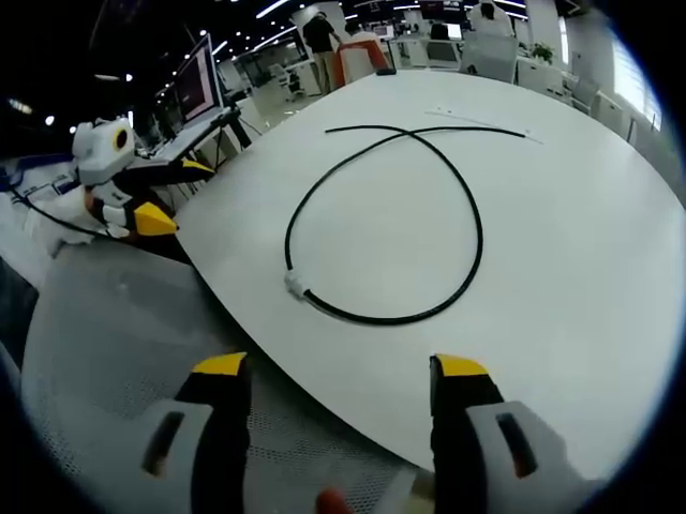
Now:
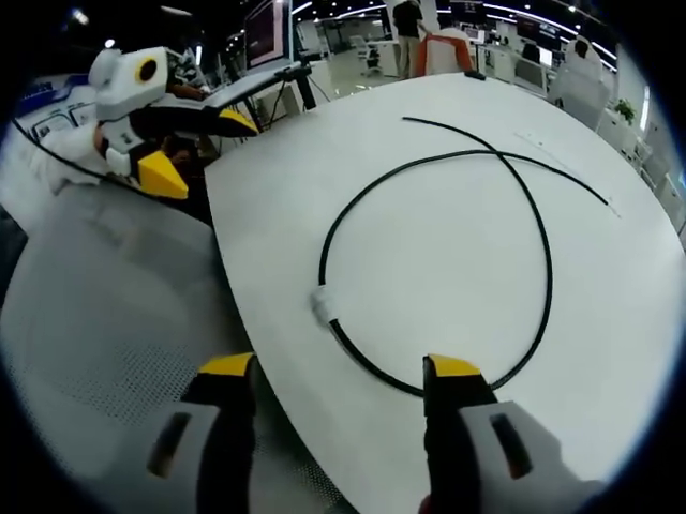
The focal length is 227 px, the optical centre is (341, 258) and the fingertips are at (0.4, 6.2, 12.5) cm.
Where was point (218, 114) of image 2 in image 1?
[182, 164]
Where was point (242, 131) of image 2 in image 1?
[202, 175]
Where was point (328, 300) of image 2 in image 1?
[298, 278]
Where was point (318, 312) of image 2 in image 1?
[293, 289]
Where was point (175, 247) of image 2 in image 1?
[166, 285]
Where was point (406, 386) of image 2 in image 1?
[384, 320]
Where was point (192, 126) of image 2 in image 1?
[163, 180]
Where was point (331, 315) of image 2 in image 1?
[304, 288]
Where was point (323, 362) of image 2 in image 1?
[308, 325]
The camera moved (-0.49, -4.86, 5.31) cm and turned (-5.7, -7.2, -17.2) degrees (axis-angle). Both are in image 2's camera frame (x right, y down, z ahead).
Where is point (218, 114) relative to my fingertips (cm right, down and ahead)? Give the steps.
Match in image 1: (182, 164)
Lens distortion: too large to triangulate
Depth ~ 17.1 cm
Right of the camera ~ -12.7 cm
Down from the camera ~ -14.8 cm
From the fingertips = (right, down, depth) - fingertips = (-12.7, -14.8, 17.1) - (0.4, 6.2, 12.5) = (-13.1, -21.0, 4.6) cm
Is that point where the fingertips would close? no
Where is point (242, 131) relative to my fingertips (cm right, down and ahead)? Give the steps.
Match in image 1: (202, 175)
Lens distortion: too large to triangulate
Depth ~ 19.4 cm
Right of the camera ~ -10.4 cm
Down from the camera ~ -13.4 cm
From the fingertips = (right, down, depth) - fingertips = (-10.4, -13.4, 19.4) - (0.4, 6.2, 12.5) = (-10.8, -19.6, 6.9) cm
Is that point where the fingertips would close? no
